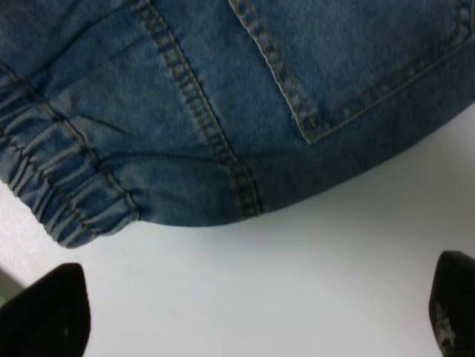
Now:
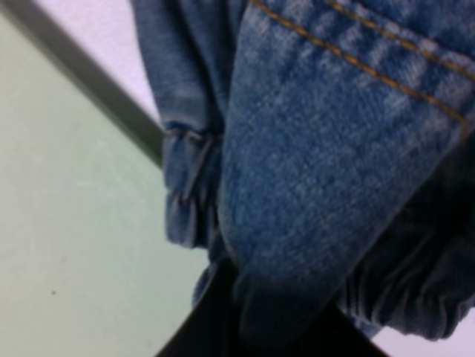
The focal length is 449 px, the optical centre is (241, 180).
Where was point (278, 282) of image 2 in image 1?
moved
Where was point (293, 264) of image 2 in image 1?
moved
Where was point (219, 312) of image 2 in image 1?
on the gripper
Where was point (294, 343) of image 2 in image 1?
on the gripper
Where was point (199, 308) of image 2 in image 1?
on the gripper
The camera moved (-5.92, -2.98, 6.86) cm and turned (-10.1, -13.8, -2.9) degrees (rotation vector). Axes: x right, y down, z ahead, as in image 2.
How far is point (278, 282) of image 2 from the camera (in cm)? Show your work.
Match in image 1: it moved, so can't triangulate
Estimated depth ≈ 9.3 cm
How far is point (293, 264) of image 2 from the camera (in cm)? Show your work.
Match in image 1: it moved, so can't triangulate
Estimated depth ≈ 9.3 cm
